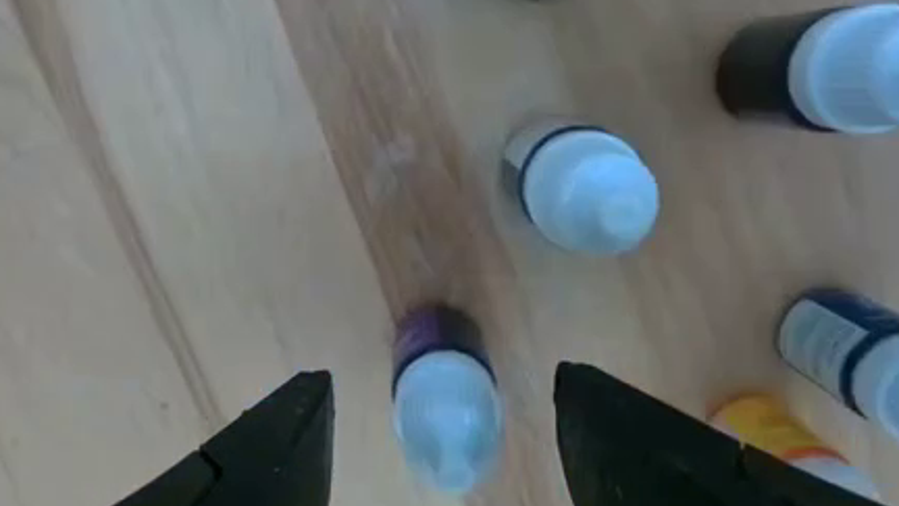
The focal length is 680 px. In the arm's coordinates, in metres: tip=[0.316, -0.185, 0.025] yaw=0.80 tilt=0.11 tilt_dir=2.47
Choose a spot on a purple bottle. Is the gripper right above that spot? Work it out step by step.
Purple bottle: at (440, 402)
Where the gripper would land: (440, 383)
Offset right in the image: about -0.001 m
Offset up in the image: about -0.001 m
Image right, in the arm's axes = (cos(yaw), sin(yaw)) = (cos(0.80), sin(0.80)) = (0.697, 0.717)
Image up, in the arm's axes = (-sin(yaw), cos(yaw)) = (-0.717, 0.697)
Move = offset right * image right + offset up * image up = -0.001 * (0.697, 0.717) + (-0.001) * (-0.717, 0.697) = (0.000, -0.001) m
Goal = tip + move = (0.316, -0.185) + (0.000, -0.001) = (0.316, -0.186) m
Length of the move = sqrt(0.000^2 + (-0.001)^2) = 0.001 m
Lined up (within 0.02 m)? 0.001 < 0.02, so yes
